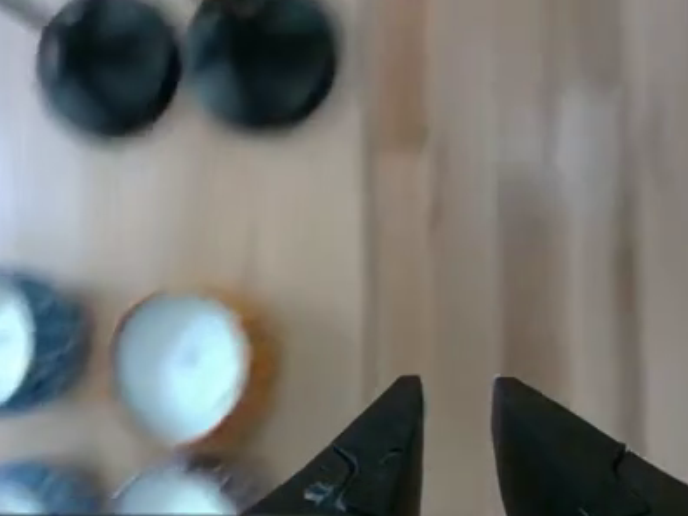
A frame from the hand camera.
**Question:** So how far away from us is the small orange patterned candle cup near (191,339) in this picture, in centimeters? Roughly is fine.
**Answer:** ~22 centimeters

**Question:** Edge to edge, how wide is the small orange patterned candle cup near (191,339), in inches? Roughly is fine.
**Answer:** ~3 inches

